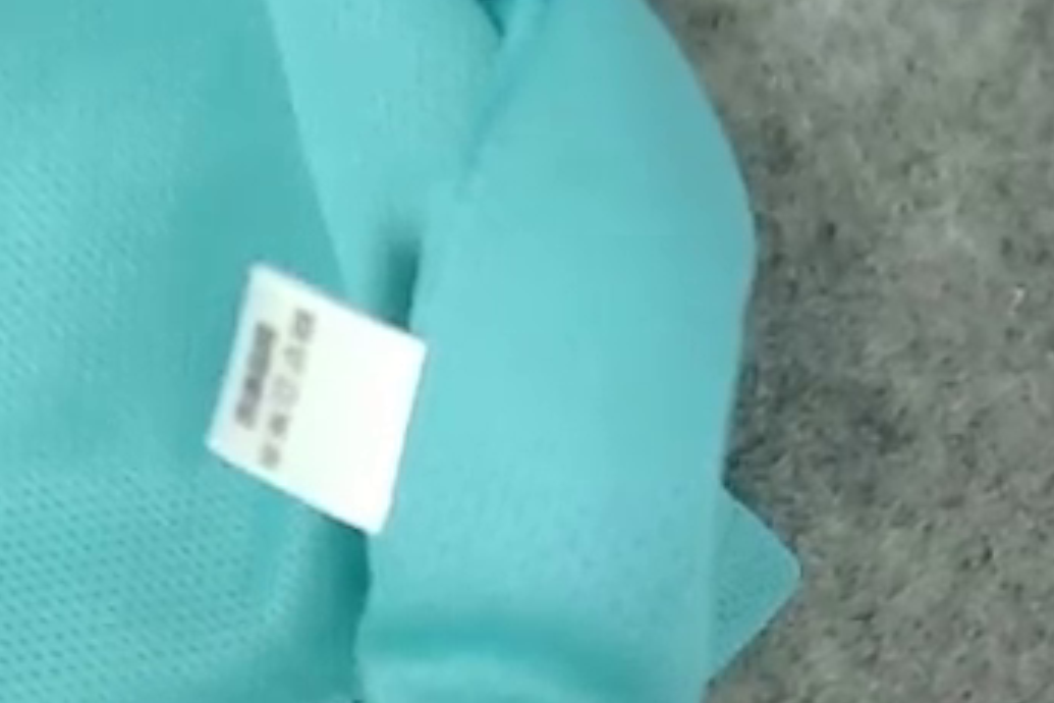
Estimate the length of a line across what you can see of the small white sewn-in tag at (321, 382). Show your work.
Actual span ≈ 1.8 cm
Edges: (292, 495), (342, 303)
Span in the image = sqrt((342 - 292)^2 + (495 - 303)^2) = 198 px
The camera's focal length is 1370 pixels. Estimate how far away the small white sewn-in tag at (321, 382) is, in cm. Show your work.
Distance from the camera = focal length * actual span / span in the image = 1370 * 1.8 / 198 = 12.5 cm
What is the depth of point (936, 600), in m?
0.173
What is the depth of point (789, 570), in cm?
16.5
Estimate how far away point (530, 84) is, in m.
0.117
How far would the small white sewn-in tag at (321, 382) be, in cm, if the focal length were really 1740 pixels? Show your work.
Distance from the camera = focal length * actual span / span in the image = 1740 * 1.8 / 198 = 15.8 cm
